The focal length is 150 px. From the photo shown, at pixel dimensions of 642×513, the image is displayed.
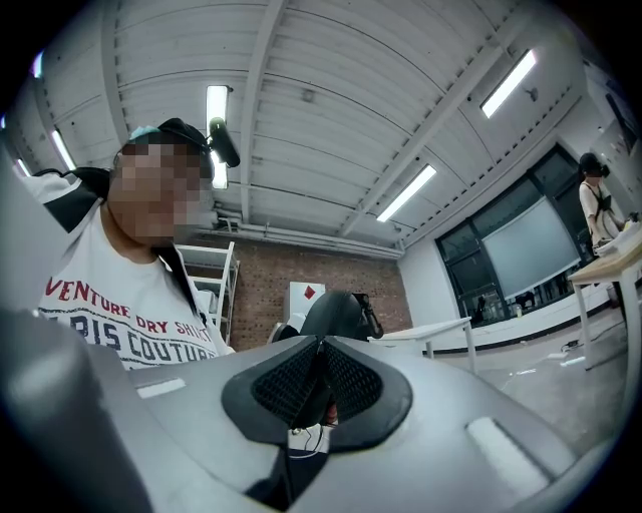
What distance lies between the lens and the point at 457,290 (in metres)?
2.685

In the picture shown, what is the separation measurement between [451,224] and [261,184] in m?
4.178

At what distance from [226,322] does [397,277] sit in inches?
162.96

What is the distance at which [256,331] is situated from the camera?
229.0cm

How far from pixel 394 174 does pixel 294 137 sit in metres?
1.553

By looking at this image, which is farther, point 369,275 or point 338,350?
point 369,275

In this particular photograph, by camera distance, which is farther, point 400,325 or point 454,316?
point 400,325

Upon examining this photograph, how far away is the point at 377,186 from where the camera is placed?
2320 mm

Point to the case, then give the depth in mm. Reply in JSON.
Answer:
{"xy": [305, 295], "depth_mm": 2172}

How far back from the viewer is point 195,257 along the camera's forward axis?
2.061 m

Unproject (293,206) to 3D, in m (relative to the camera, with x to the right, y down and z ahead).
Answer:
(-0.537, -0.982, 2.765)

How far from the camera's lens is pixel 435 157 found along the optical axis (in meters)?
1.830

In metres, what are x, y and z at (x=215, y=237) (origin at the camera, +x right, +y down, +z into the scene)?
(-2.146, -0.416, 2.677)

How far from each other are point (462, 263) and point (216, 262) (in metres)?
4.952

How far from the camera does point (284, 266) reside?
2.976 meters

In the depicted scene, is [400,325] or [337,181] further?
[400,325]

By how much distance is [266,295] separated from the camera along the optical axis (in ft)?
8.560

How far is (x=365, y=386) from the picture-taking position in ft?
0.199
